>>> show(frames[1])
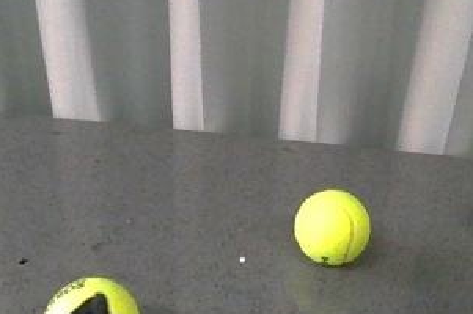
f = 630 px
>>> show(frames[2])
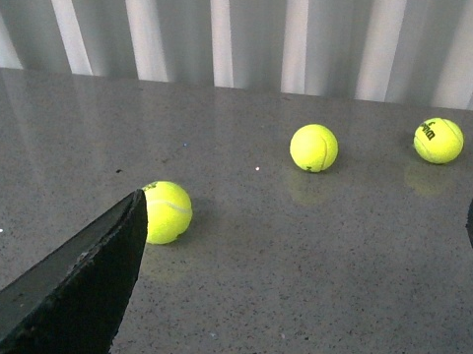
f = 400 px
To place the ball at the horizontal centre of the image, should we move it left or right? left
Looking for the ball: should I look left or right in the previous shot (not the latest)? right
